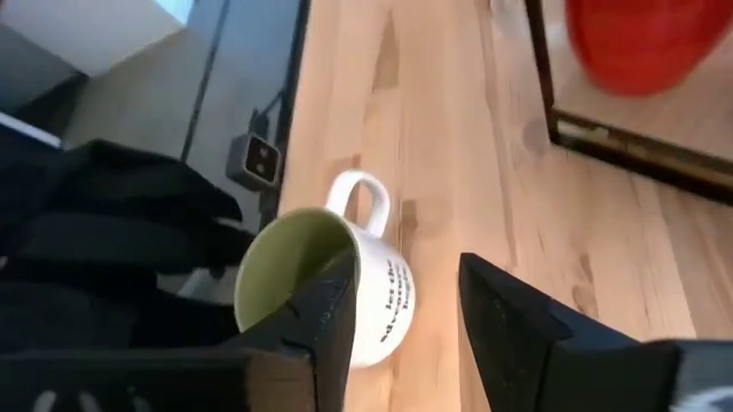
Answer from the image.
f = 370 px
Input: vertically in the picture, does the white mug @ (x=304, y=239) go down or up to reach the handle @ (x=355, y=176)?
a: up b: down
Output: a
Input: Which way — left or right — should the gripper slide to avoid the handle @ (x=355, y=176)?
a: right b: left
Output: a
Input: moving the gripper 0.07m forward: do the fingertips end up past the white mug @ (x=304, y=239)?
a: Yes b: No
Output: b
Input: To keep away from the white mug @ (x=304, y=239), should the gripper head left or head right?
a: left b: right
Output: b
